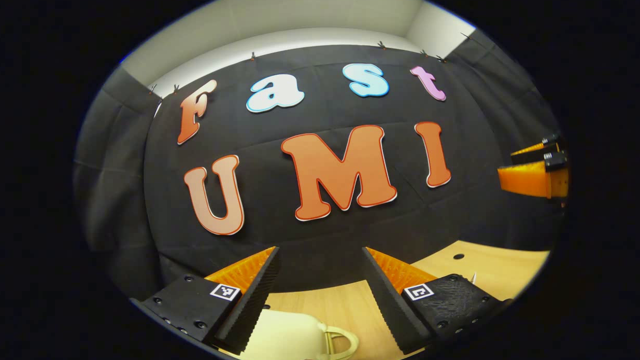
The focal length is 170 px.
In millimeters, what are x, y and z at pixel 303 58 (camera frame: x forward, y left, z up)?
(580, 77, 659)

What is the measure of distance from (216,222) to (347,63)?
3.200ft

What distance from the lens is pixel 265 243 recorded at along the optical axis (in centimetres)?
53.7

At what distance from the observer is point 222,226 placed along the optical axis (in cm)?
53.1

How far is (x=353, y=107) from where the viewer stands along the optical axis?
1.810 feet

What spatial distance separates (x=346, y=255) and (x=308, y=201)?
27.2cm

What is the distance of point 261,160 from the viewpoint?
1.779 feet

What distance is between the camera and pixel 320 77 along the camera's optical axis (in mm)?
566

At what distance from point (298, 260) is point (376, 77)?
0.926 m

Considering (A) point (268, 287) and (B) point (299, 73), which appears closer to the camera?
(A) point (268, 287)

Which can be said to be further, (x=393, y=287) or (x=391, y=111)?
(x=391, y=111)

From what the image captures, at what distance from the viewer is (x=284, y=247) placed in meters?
0.537

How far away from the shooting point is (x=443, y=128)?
0.548 m

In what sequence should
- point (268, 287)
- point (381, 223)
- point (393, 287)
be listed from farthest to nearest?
point (381, 223), point (268, 287), point (393, 287)

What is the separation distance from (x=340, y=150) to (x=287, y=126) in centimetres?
21.3

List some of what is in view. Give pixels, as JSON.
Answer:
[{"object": "loop handle", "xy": [346, 344]}, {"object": "small cream suitcase", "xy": [286, 334]}, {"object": "wooden table", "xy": [481, 270]}]

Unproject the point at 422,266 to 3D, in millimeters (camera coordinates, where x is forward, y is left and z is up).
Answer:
(483, -418, -401)

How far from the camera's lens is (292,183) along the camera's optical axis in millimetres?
538
